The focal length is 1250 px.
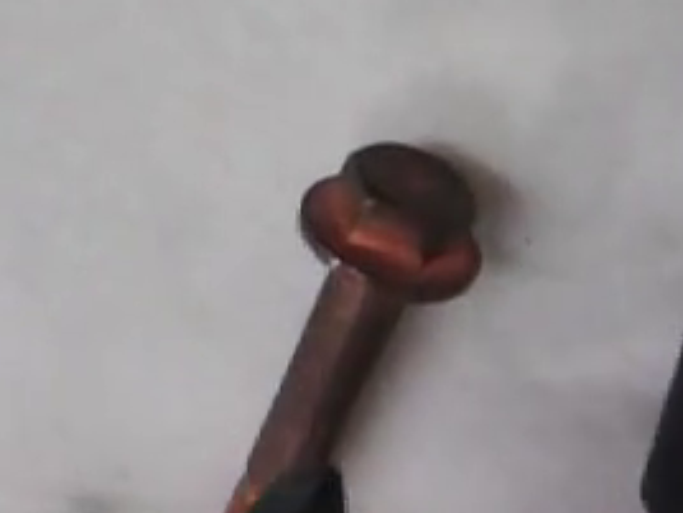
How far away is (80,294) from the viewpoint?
6.52 inches

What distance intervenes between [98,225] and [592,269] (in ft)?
0.204

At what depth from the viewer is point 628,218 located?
0.134m

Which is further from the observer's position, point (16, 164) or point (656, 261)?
point (16, 164)

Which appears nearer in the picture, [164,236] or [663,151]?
[663,151]

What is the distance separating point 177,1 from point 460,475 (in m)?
0.065

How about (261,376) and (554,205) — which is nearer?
(554,205)

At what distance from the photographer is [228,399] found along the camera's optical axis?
162 millimetres

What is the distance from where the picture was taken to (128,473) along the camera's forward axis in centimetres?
17.2

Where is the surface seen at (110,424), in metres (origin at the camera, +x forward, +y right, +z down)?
(0.170, -0.029, 0.021)

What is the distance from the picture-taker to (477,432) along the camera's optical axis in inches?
5.89

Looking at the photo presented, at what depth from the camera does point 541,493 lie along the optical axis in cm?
14.9

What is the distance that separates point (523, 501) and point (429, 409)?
0.61 inches

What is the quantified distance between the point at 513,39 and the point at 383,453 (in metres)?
0.054

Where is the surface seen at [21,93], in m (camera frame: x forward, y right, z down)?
(0.160, -0.038, -0.020)

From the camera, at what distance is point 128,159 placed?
15.7 cm

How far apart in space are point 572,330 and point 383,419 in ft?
0.088

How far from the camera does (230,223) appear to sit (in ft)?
0.506

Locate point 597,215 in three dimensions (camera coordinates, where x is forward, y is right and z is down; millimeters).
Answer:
(136, 28, -4)

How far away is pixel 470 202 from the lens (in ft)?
0.435

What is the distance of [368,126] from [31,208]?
0.047 metres
